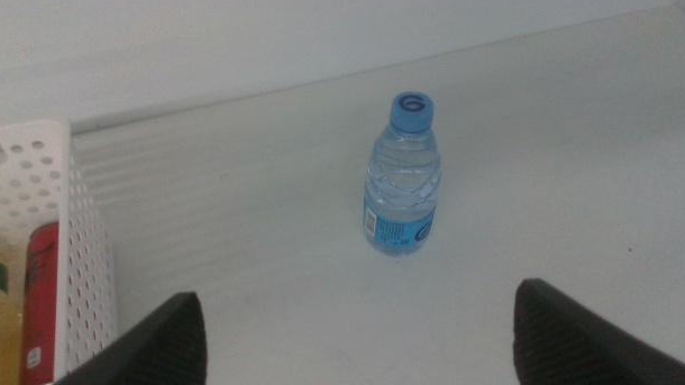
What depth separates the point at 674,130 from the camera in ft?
1.956

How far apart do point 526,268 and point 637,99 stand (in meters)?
0.318

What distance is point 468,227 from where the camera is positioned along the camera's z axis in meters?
0.509

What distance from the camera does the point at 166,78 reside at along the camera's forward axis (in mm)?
593

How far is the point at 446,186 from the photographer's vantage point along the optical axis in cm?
54.5

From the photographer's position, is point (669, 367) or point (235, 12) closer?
point (669, 367)

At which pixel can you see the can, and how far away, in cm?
(39, 304), 38.2 cm

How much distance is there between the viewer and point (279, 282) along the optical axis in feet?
1.539

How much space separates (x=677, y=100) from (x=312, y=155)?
0.462 metres

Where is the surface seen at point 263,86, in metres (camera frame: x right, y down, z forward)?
(-0.100, -0.134, 0.646)

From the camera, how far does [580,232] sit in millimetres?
502

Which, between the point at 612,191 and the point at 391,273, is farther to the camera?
the point at 612,191

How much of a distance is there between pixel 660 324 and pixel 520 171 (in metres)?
0.200

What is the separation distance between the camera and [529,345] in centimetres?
11.0

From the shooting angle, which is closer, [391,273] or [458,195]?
[391,273]

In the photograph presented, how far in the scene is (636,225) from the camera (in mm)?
507

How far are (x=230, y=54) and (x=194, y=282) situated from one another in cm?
27.6

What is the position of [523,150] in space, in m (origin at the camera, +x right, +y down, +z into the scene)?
(0.207, -0.047, 0.578)
